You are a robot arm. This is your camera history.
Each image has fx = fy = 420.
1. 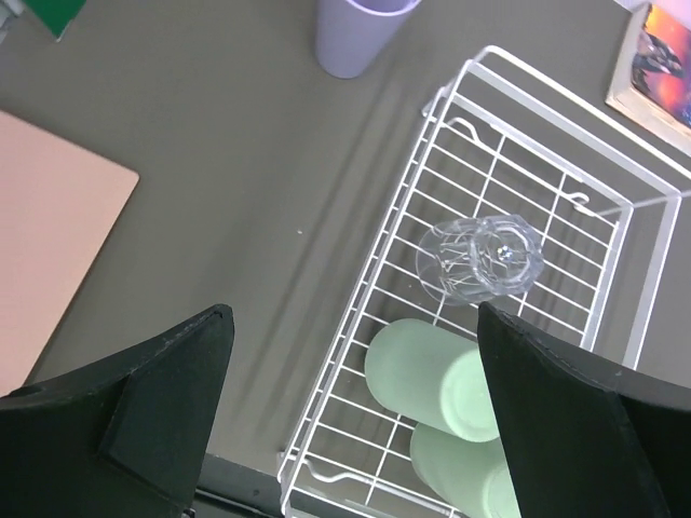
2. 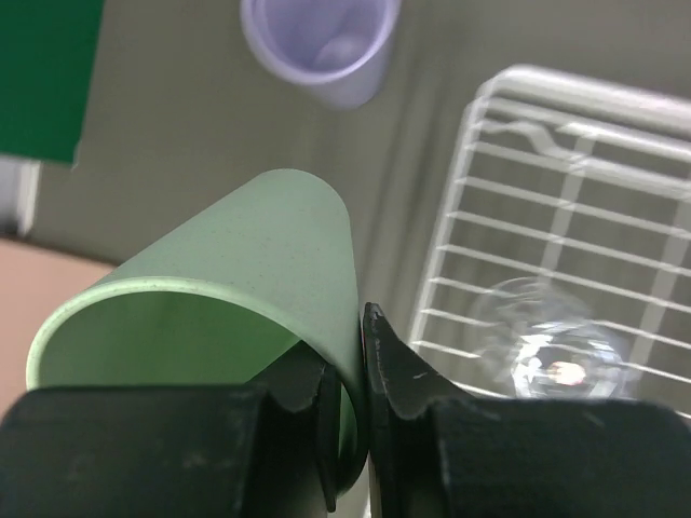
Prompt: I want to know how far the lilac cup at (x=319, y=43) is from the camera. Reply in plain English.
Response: Roughly 0.346 m from the viewpoint.

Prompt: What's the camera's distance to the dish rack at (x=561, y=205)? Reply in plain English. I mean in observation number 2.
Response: It's about 0.350 m away.

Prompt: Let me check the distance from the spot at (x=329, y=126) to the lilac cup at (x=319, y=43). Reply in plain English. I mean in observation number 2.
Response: roughly 0.066 m

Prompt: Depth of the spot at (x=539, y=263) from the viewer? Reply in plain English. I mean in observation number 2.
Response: Its depth is about 0.358 m.

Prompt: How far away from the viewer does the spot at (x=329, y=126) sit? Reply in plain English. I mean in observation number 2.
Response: Depth: 0.366 m.

